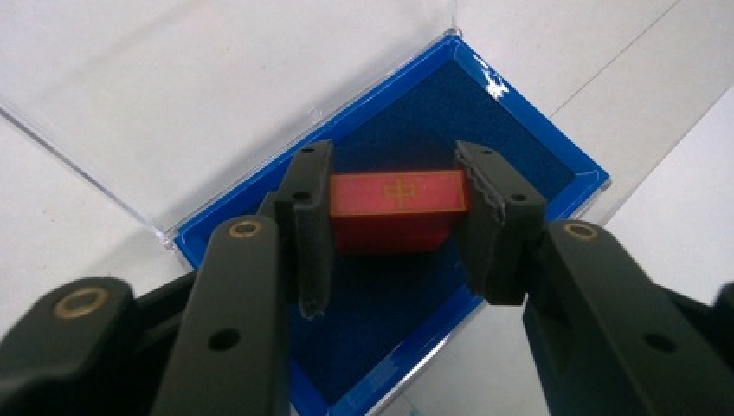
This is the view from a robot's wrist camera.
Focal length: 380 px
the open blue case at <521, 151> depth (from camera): 0.139 m
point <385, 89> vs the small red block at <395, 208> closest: The small red block at <395, 208>
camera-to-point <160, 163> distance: 0.147 m
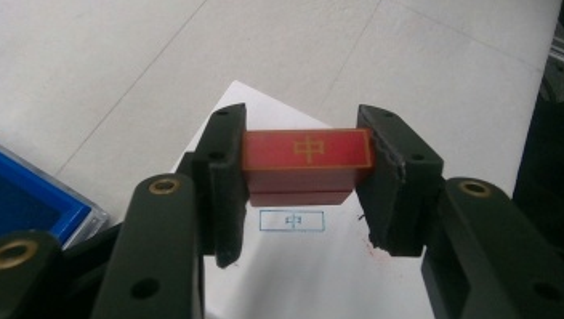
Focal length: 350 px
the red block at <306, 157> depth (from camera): 0.095 m
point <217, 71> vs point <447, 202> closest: Point <447, 202>
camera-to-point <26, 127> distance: 0.167 m
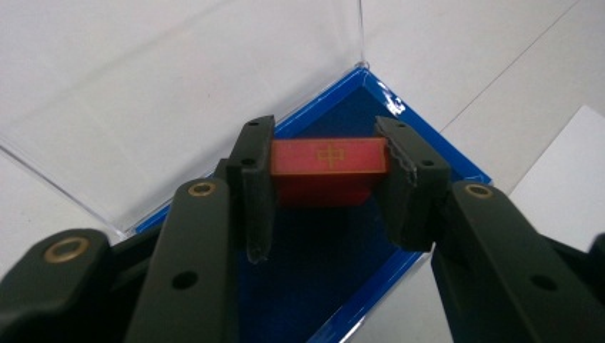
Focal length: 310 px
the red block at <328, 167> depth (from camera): 0.094 m
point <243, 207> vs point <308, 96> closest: Point <243, 207>
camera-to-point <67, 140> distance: 0.151 m
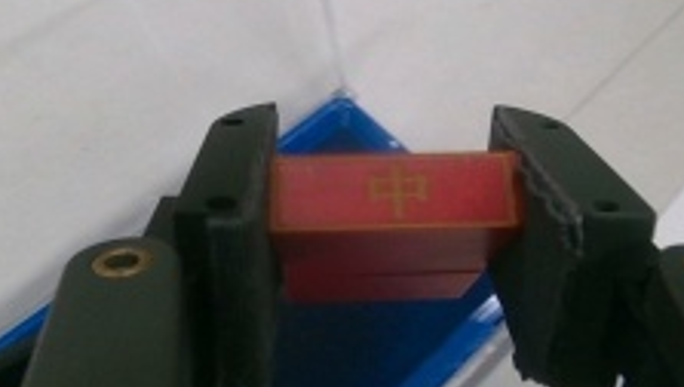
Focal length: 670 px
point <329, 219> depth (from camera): 0.094 m
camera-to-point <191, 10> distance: 0.202 m
